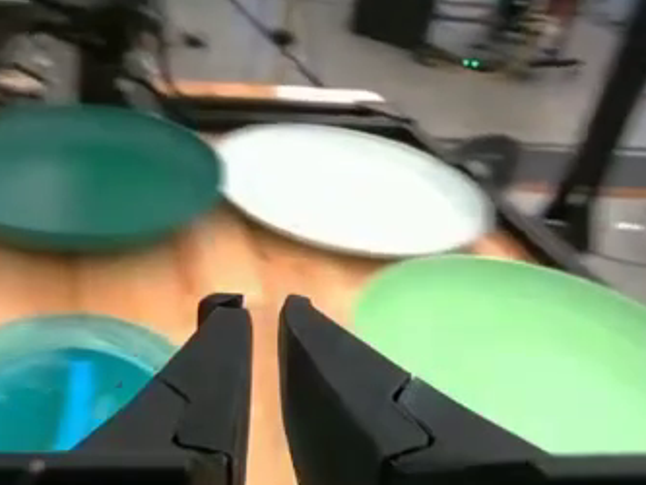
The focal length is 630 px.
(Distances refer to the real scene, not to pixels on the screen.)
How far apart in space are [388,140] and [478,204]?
0.455 feet

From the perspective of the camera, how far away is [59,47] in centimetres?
62.2

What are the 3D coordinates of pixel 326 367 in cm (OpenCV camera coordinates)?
(0.0, 1.5, 8.0)

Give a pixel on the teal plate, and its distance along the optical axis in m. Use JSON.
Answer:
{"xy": [32, 388], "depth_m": 0.332}

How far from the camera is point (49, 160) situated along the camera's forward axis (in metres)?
0.543

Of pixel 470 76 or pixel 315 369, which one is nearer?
pixel 315 369

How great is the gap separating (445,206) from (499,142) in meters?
0.136

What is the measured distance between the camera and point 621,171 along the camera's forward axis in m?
3.055

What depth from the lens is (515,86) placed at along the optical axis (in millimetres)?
3901

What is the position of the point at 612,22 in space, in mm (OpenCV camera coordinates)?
(1887, -1470, 4476)

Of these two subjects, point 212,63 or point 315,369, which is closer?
point 315,369

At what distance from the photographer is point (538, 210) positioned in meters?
2.474

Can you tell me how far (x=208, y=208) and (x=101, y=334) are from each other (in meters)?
0.150

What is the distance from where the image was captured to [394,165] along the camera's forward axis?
2.219 ft

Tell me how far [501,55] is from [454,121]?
4.165ft

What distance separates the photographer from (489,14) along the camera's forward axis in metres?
4.254

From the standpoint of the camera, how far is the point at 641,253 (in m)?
2.410

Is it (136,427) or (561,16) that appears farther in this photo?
(561,16)
